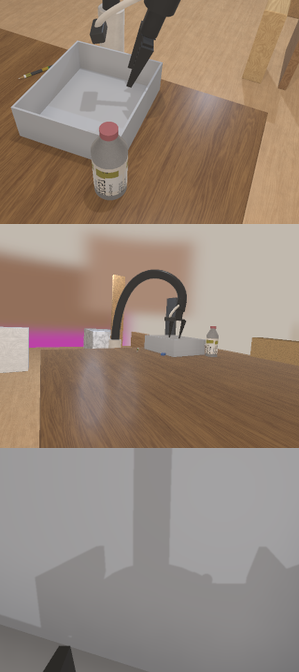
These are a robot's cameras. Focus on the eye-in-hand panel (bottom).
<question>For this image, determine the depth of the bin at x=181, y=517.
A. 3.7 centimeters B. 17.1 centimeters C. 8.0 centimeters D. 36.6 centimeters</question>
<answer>B. 17.1 centimeters</answer>
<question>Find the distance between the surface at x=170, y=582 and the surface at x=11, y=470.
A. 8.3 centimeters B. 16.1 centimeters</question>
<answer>A. 8.3 centimeters</answer>
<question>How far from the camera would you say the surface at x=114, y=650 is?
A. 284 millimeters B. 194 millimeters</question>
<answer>B. 194 millimeters</answer>
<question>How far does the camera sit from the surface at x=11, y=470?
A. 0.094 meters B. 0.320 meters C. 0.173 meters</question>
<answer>C. 0.173 meters</answer>
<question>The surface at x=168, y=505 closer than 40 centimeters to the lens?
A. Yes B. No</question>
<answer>A. Yes</answer>
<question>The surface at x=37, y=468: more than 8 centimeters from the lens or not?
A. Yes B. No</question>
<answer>A. Yes</answer>
